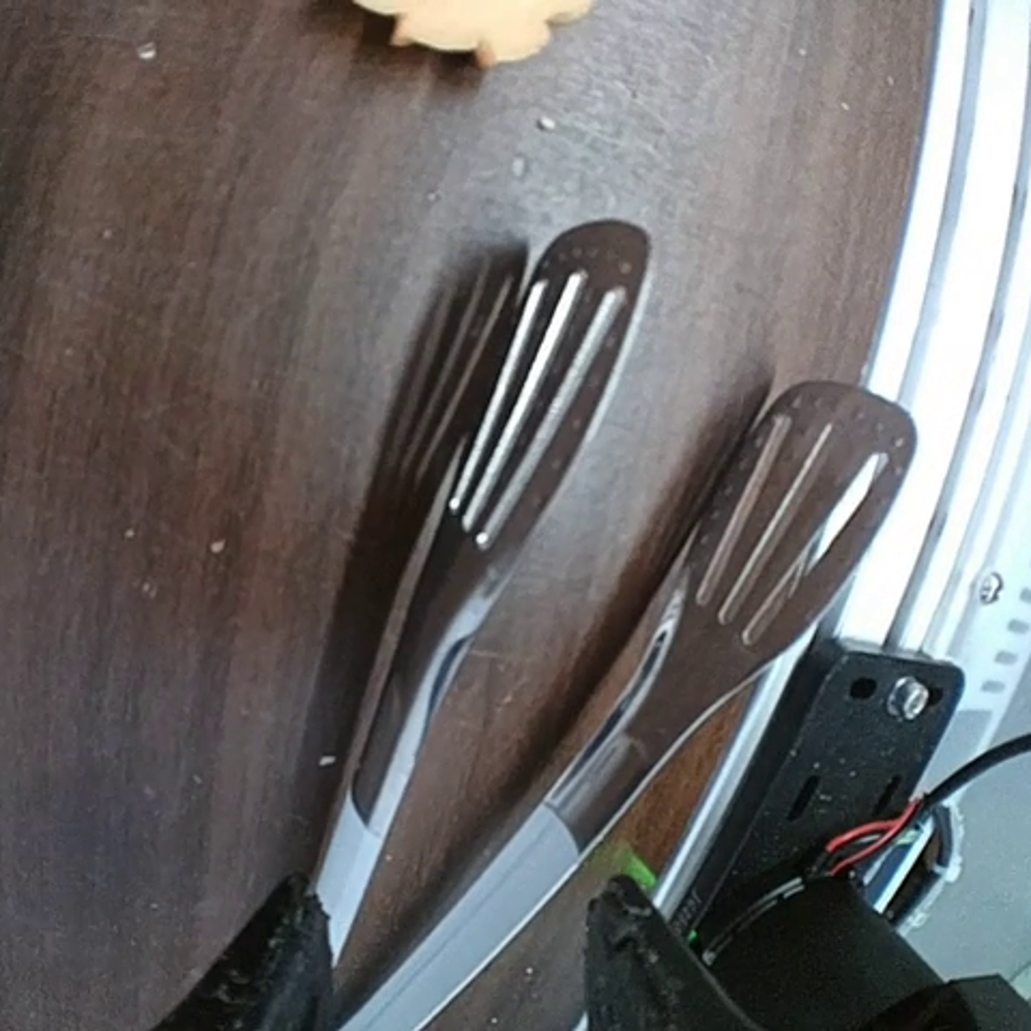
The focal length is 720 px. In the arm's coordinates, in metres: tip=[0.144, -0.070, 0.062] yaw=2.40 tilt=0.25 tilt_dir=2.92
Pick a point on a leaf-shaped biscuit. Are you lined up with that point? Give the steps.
Leaf-shaped biscuit: at (505, 31)
Going straight down, the gripper lands at: (408, 747)
Error right in the image ≈ 0.017 m
Error up in the image ≈ 0.128 m
Image right, in the arm's axes = (cos(yaw), sin(yaw)) = (cos(2.40), sin(2.40)) = (-0.737, 0.675)
Image up, in the arm's axes = (-sin(yaw), cos(yaw)) = (-0.675, -0.737)
Move = error right · image right + error up · image up = 0.017 · (-0.737, 0.675) + 0.128 · (-0.675, -0.737) = (-0.099, -0.083) m
Goal = tip + move = (0.144, -0.070) + (-0.099, -0.083) = (0.045, -0.153) m
Distance to move = √((-0.099)² + (-0.083)²) = 0.129 m
Lined up (within 0.02 m)? 0.129 ≥ 0.02, so no
